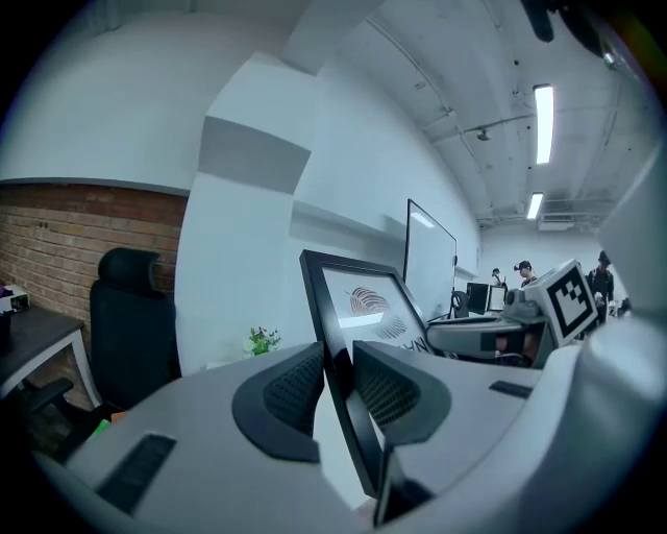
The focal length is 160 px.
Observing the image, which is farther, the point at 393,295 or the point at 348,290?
the point at 393,295

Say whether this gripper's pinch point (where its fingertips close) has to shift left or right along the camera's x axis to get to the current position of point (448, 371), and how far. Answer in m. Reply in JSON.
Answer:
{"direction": "right", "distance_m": 0.045}

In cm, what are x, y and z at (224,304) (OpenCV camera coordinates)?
(-41.3, 14.4, 50.9)

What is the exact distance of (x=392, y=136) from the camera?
1.13 metres

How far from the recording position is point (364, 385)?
0.293 feet

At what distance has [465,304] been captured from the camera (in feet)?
3.88

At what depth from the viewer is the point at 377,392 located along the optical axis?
76mm

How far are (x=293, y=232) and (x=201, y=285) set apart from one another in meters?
0.52

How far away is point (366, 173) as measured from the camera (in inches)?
37.16

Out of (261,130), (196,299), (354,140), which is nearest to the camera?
(261,130)

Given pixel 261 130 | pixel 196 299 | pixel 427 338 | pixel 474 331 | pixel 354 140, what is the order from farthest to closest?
pixel 354 140 > pixel 196 299 > pixel 261 130 > pixel 427 338 > pixel 474 331

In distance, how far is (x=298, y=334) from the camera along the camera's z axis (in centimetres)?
86.4

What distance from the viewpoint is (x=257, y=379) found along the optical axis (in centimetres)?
6.1

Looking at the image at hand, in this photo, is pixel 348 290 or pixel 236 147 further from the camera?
pixel 236 147

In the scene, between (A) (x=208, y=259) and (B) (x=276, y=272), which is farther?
(B) (x=276, y=272)

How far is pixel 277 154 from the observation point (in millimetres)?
495

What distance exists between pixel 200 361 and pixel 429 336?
0.75 meters

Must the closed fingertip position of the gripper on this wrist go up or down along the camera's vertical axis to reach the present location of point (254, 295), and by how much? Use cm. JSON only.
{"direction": "down", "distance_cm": 6.6}

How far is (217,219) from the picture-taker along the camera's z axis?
489 mm

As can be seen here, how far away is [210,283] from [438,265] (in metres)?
1.58

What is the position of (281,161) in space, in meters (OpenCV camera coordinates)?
(-0.204, -0.397, 0.520)

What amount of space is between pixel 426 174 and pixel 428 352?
1.98 m

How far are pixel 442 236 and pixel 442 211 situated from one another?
660mm

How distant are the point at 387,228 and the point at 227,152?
98.9 centimetres

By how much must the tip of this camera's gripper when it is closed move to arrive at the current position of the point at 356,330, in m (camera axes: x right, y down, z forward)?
(0.010, 0.001, 0.016)

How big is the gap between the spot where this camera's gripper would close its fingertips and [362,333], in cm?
2.3

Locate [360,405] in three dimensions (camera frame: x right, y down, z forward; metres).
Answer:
(0.018, 0.102, 0.092)
